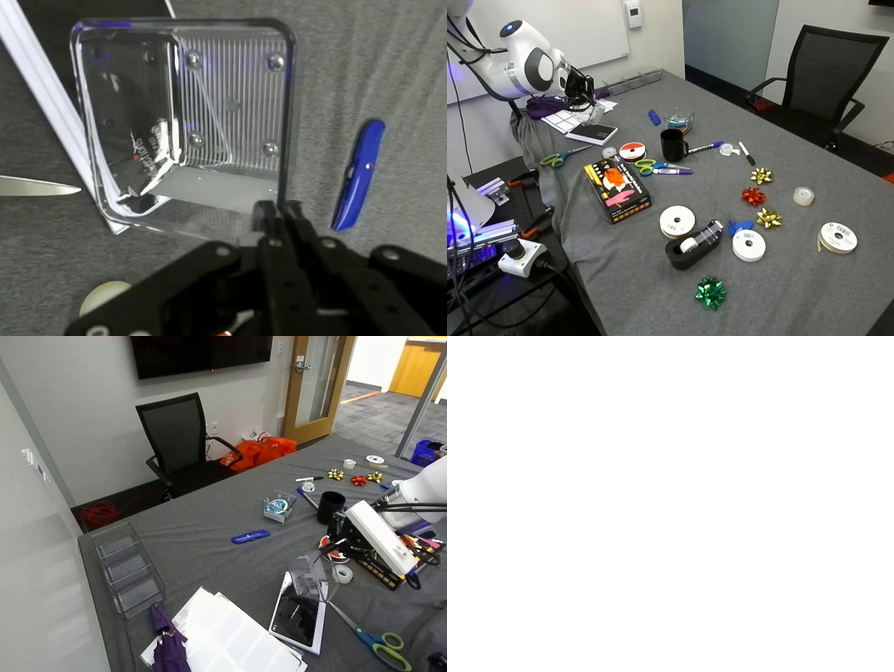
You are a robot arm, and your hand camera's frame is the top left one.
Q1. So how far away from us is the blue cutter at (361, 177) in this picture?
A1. Approximately 44.5 cm.

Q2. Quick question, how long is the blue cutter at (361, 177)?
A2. Approximately 14.1 cm.

